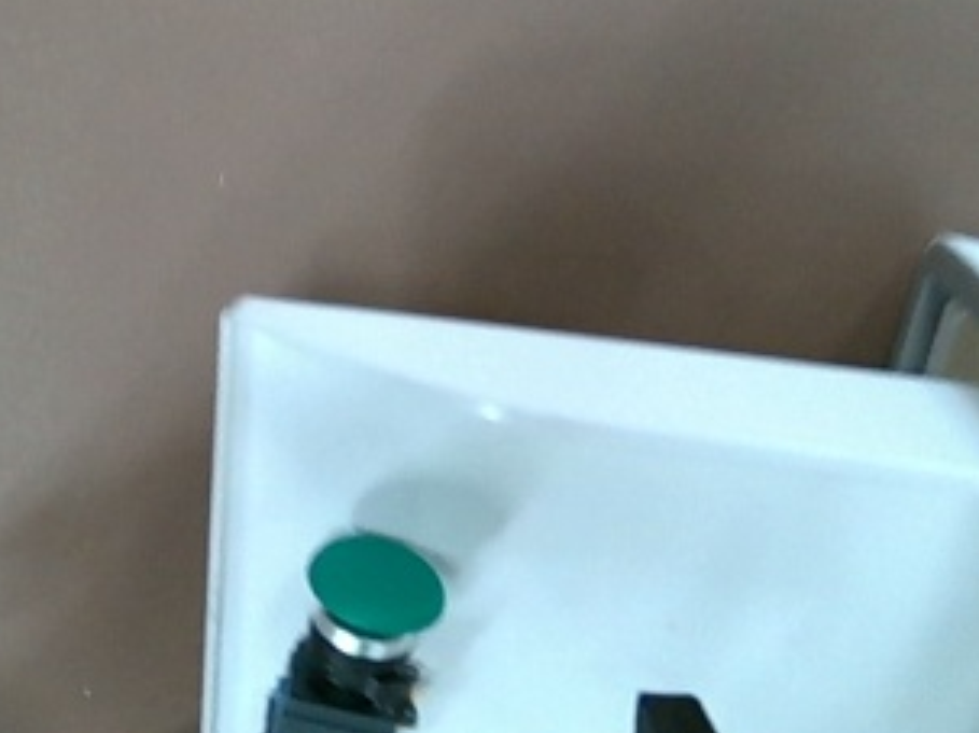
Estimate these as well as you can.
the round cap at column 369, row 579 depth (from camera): 30.9cm
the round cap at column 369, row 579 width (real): 3.0cm
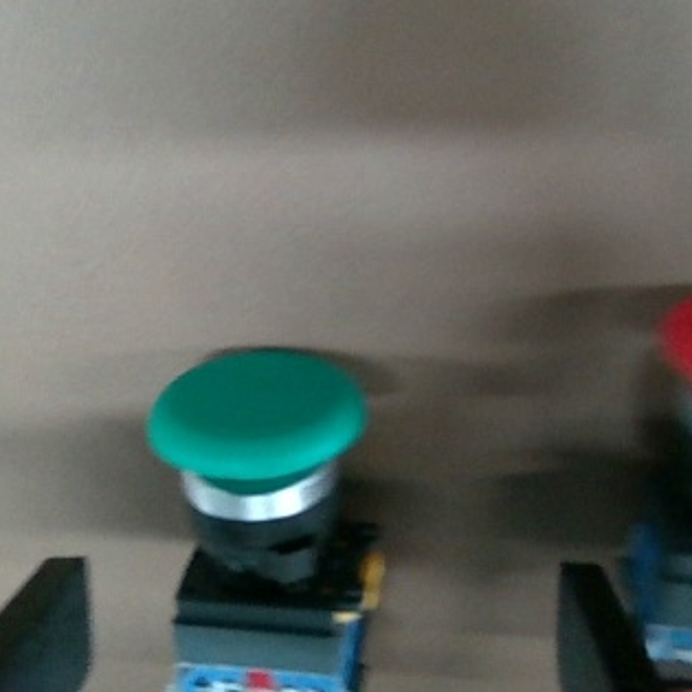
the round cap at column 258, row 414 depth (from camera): 15.3cm
